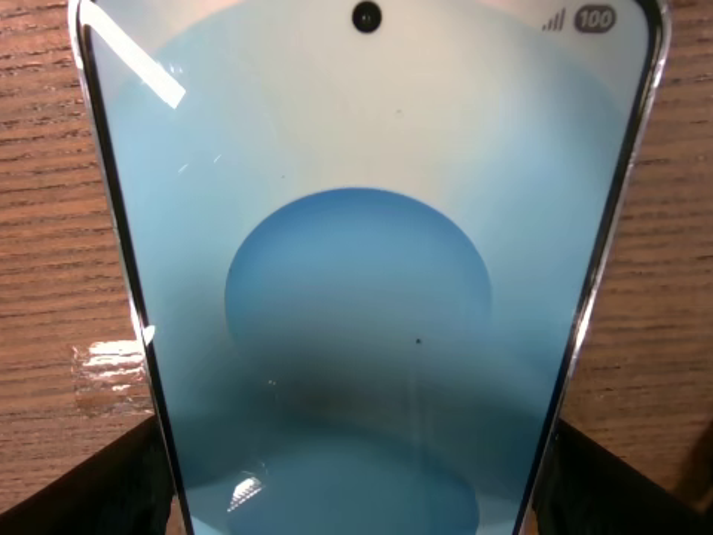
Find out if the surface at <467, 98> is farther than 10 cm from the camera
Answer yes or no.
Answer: no
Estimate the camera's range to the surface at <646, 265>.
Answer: approx. 8 cm
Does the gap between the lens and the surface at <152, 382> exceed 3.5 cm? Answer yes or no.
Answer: yes
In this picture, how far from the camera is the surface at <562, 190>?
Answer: approx. 7 cm
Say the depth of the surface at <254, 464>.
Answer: approx. 8 cm
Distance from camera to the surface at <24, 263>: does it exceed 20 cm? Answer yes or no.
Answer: no
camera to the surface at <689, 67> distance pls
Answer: approx. 7 cm
